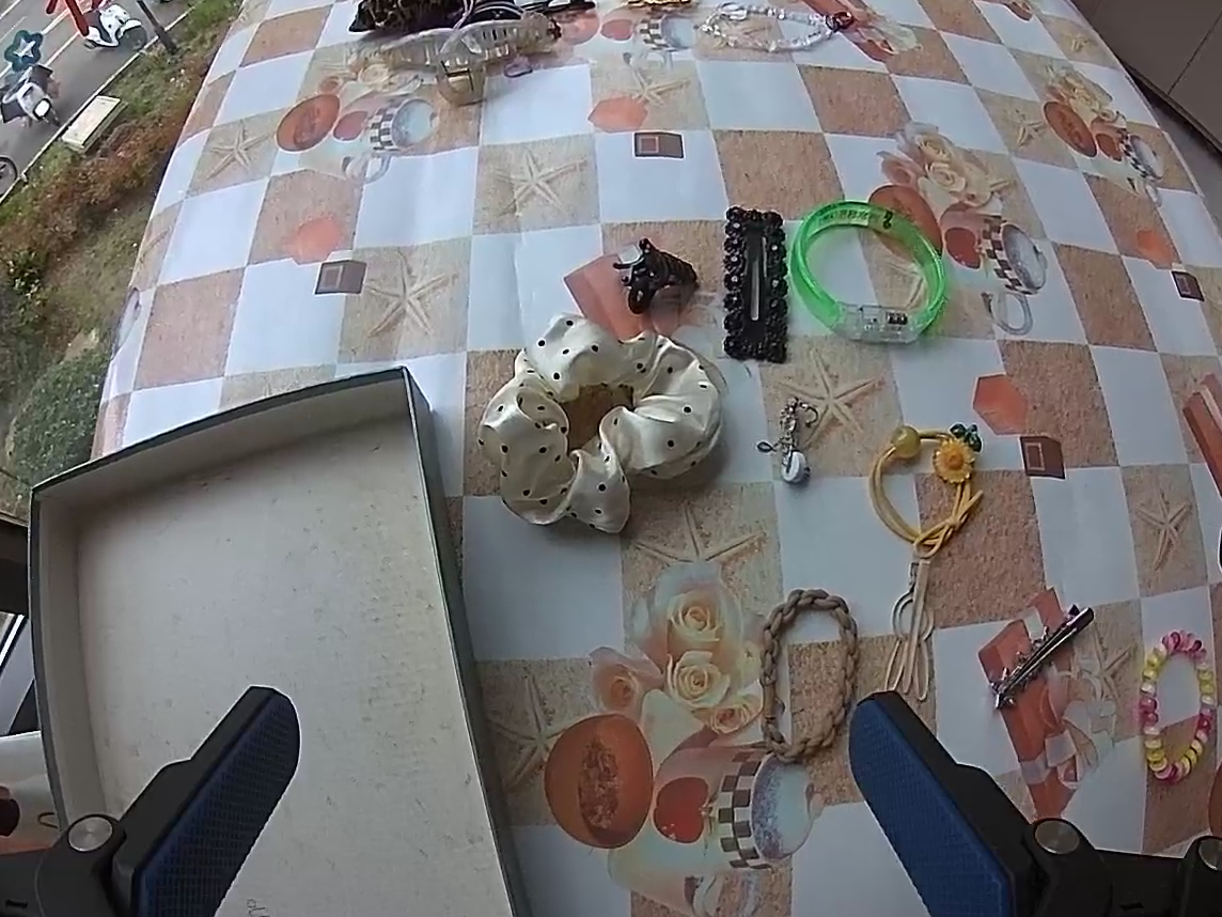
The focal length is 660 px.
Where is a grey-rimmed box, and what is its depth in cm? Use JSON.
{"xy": [269, 542], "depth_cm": 26.7}
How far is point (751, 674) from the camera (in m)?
0.244
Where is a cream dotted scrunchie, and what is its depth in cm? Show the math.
Pixel: (672, 422)
Edge pixels: (526, 349), (641, 473)
Size in pixels = √((641 − 526)² + (473 − 349)²) = 169 px
Physical size ≈ 6.4 cm
Distance from the camera = focal length × physical size / size in pixels = 660 × 6.4 / 169 = 25.0 cm
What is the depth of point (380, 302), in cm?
29.9
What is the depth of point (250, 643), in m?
0.256
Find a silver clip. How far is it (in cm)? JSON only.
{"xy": [1011, 682], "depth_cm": 22.4}
